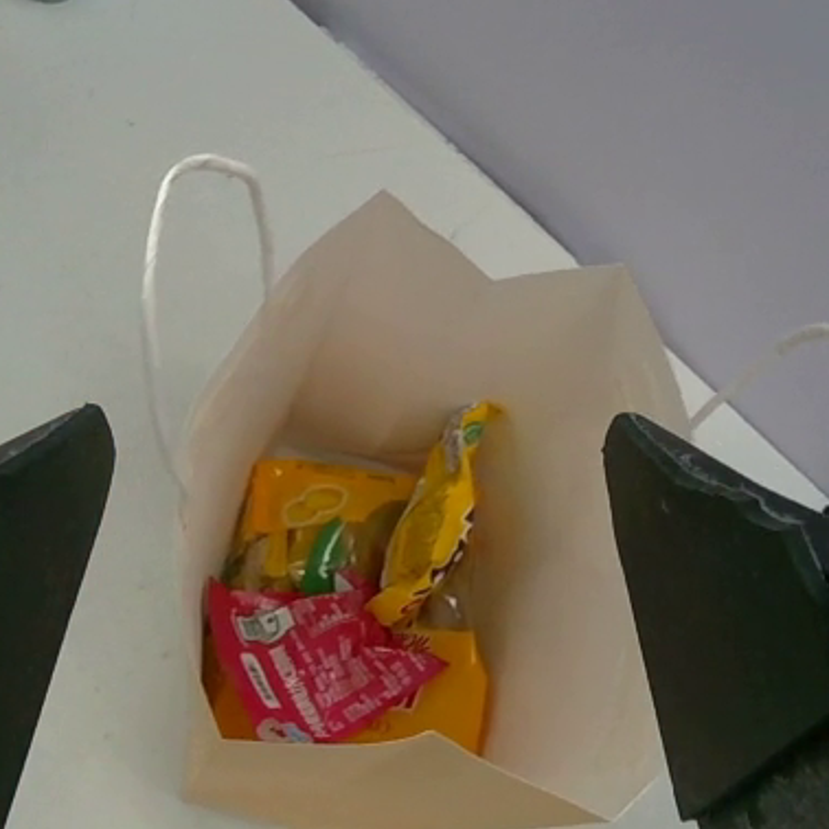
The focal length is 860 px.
Query: Left or right of the claw is the yellow packet at (428, 542)? Tell me briefly.
Result: Right for the yellow packet at (428, 542).
Query: How far does the hand have to reach forward to get level with the yellow packet at (428, 542), in centimetres? Tell me briefly.
Result: Around 10.5 centimetres forward.
